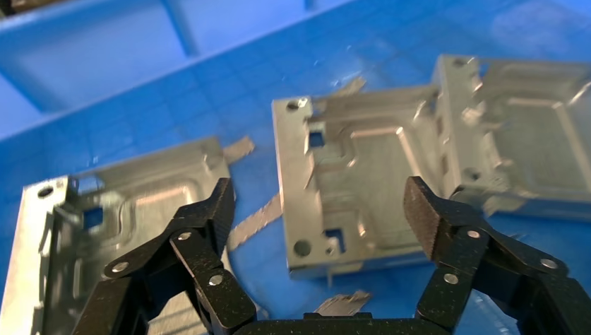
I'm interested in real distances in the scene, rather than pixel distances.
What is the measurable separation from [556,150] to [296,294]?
197mm

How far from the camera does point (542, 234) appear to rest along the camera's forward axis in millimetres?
196

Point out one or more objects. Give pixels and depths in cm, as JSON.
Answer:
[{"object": "stamped sheet-metal plates", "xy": [349, 181], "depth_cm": 20.6}]

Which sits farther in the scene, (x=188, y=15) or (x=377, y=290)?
(x=188, y=15)

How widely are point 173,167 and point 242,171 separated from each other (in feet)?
0.163

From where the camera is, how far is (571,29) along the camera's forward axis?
0.954 feet

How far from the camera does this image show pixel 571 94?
227 millimetres

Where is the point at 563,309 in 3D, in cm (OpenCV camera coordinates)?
(7.1, 3.8, 8.0)

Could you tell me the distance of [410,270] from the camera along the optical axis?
0.190m

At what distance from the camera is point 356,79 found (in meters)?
0.275

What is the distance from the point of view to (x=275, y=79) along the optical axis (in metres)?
0.282

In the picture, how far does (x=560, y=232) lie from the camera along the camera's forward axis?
0.196 m

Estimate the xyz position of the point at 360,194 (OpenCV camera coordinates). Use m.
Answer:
(0.042, 0.018, 0.200)

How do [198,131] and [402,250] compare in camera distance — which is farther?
[198,131]

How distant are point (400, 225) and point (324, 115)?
0.092 meters

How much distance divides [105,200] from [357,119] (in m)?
0.190

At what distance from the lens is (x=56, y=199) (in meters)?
0.190
